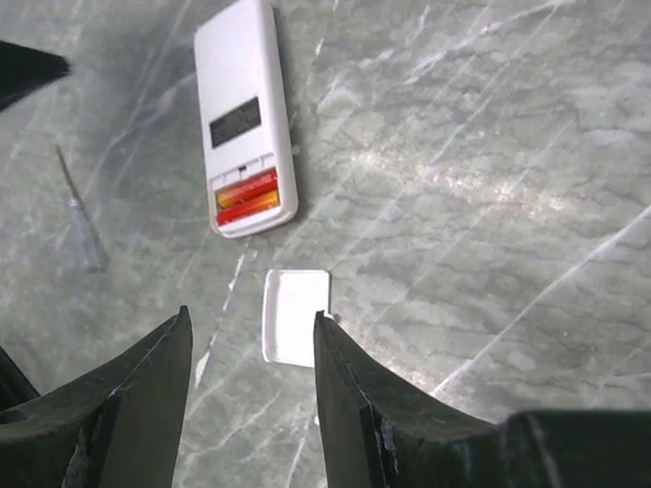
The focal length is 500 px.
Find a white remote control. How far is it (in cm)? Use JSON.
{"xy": [240, 86], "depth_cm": 27.4}
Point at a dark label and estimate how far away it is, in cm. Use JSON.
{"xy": [240, 120], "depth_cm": 27.3}
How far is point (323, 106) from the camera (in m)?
0.26
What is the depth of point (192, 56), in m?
0.33
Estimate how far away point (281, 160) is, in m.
0.26
